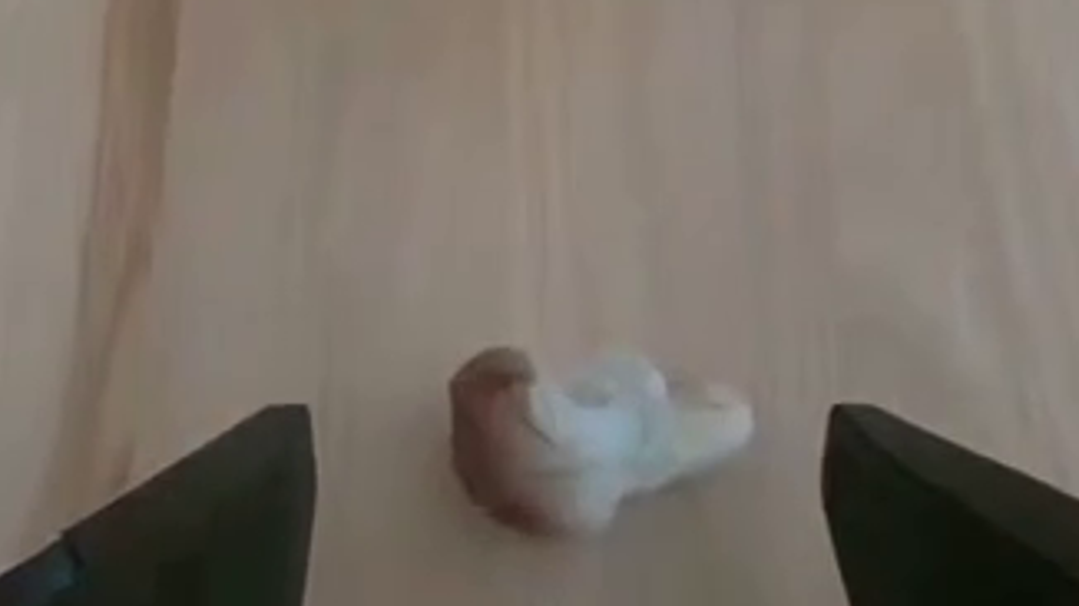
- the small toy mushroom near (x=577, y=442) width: 2.1 cm
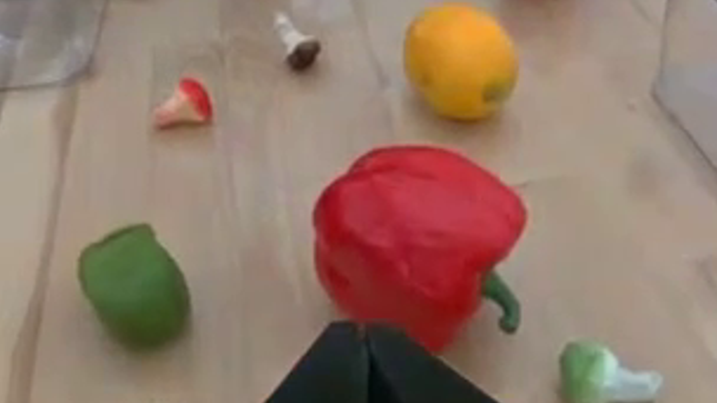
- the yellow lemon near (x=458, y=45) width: 6.6 cm
